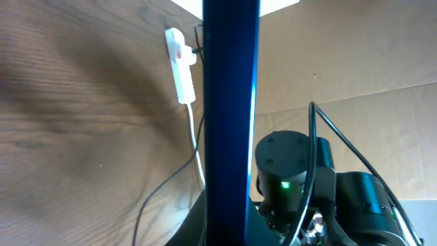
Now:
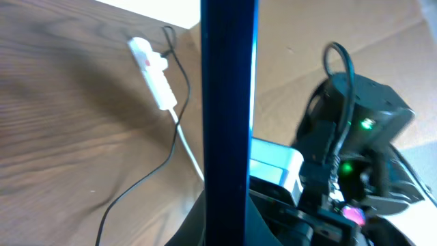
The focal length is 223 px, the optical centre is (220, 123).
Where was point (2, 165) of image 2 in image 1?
[28, 118]
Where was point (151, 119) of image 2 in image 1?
[168, 110]
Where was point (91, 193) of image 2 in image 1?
[98, 166]
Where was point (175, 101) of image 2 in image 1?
[193, 97]
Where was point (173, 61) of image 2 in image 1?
[199, 59]
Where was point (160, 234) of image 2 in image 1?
[151, 223]
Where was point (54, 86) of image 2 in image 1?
[90, 55]
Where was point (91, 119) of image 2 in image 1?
[115, 96]
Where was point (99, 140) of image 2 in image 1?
[117, 117]
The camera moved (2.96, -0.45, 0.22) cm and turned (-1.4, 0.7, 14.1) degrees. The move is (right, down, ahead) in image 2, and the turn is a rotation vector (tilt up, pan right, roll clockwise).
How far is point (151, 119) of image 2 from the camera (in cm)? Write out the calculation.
In image 1: (168, 110)
Lens distortion: small
Without the rotation = (168, 110) rotated by (1.4, -0.7, -14.1) degrees = (163, 118)
Shift in x = 163 − 151 = 12 px
Pixels from centre = 163 − 220 = -57 px
Depth = (focal length × move right − pixels from centre × move ahead) / shift = (223 × 2.96 − (-57) × 0.22) / 12 = (660.08 − (-12.54)) / 12 = 672.62 / 12 = 56.1 cm
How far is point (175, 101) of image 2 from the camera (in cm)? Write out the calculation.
In image 1: (193, 97)
Lens distortion: small
Without the rotation = (193, 97) rotated by (1.4, -0.7, -14.1) degrees = (184, 99)
Shift in x = 184 − 175 = 9 px, too small to triangulate
Estimated depth ≈ 65.5 cm
